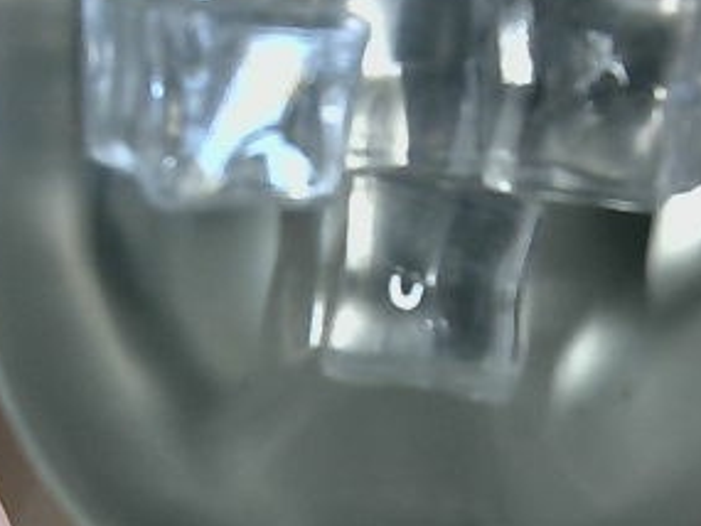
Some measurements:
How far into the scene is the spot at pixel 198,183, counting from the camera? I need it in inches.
Somewhere near 4.1 in.

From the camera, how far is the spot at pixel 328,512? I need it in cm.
I'd estimate 9.0 cm.

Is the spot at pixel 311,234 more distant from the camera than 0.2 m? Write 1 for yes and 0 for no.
0

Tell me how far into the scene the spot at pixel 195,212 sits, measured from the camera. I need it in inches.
It's 4.1 in away.

